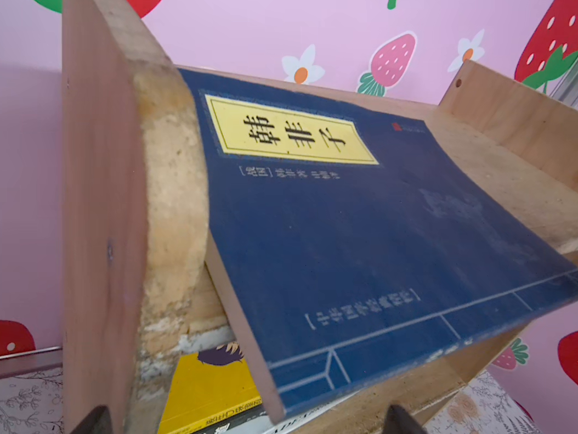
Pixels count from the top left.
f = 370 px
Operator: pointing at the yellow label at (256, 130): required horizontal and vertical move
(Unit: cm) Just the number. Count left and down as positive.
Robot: (-0.5, -4.6)
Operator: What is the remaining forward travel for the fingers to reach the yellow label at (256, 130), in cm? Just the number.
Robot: 10.0
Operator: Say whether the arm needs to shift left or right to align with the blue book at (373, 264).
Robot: right
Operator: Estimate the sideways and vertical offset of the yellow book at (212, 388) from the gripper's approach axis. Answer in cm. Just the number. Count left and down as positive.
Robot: (2.4, 12.4)
